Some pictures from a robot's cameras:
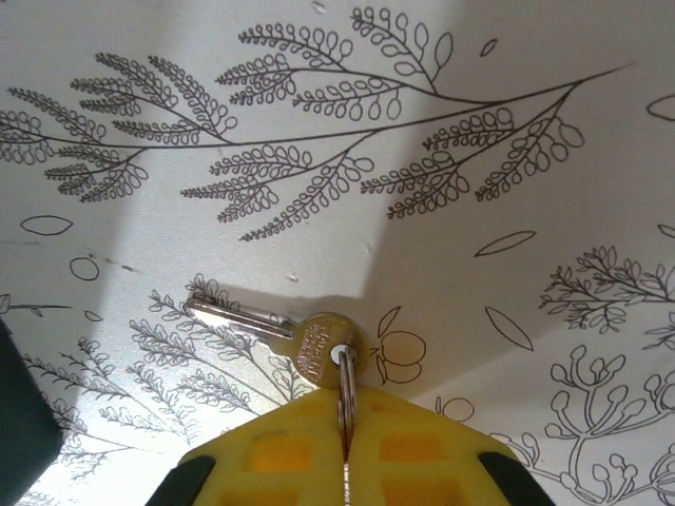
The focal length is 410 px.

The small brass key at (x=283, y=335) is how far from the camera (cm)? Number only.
8.7
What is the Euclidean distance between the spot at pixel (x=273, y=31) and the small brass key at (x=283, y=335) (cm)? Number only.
5.7
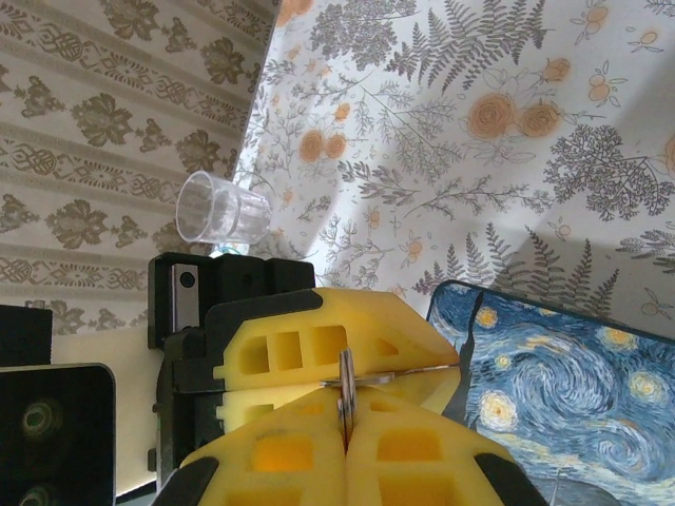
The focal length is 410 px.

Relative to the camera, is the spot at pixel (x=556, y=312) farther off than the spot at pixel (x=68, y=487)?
Yes.
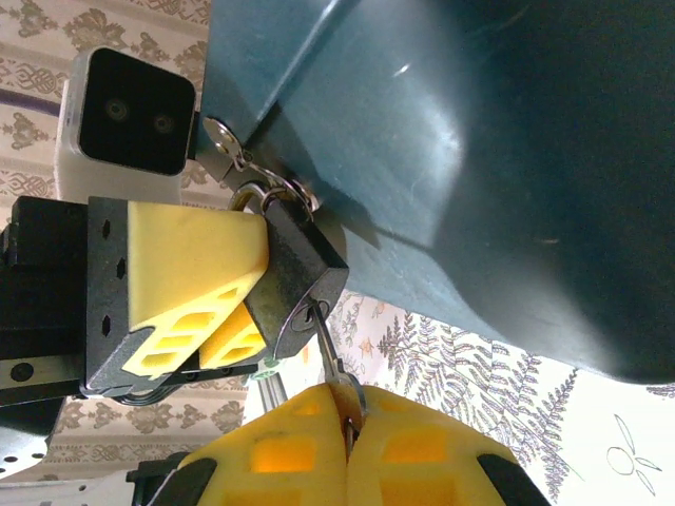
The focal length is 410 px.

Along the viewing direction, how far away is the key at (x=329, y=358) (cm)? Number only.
9.0
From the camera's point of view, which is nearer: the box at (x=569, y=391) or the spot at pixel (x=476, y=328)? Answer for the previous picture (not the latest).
box at (x=569, y=391)
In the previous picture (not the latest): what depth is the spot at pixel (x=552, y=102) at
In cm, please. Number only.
31.6
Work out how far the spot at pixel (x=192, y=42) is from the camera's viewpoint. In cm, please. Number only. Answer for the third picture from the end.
6.7
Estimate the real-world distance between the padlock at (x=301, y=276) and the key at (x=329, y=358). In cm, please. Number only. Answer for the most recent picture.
2.0
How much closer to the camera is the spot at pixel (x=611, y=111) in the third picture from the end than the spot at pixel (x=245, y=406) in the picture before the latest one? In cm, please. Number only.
5.1
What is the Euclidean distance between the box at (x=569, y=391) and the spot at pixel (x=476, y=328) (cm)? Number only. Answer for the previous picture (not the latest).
6.0
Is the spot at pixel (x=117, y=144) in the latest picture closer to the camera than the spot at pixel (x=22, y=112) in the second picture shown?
Yes.
